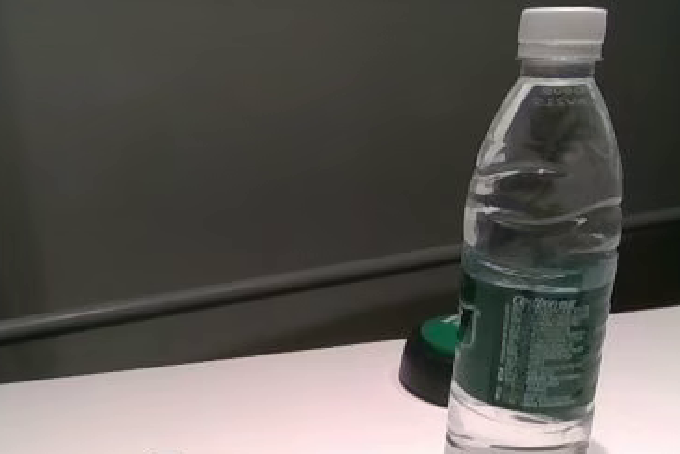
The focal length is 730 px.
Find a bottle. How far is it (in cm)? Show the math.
Position in the image: (545, 188)
Edges: (461, 259), (613, 276)
Apparent size = sqrt((613 - 461)**2 + (276 - 259)**2) = 153 px
Physical size ~ 5.8 cm
Depth = focal length * physical size / apparent size = 730 * 5.8 / 153 = 27.7 cm
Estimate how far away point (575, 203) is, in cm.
27.2
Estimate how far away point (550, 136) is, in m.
0.27
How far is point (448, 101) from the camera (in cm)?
101.5
